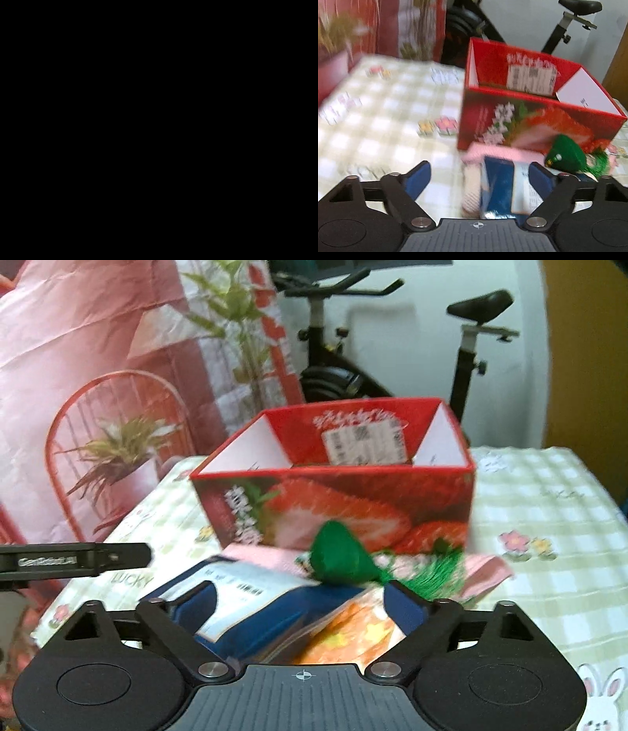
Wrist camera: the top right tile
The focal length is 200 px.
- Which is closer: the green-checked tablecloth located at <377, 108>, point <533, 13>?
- The green-checked tablecloth located at <377, 108>
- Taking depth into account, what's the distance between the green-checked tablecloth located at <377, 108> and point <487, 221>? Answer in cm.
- 38.7 centimeters
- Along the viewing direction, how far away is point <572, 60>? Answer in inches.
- 48.1 inches
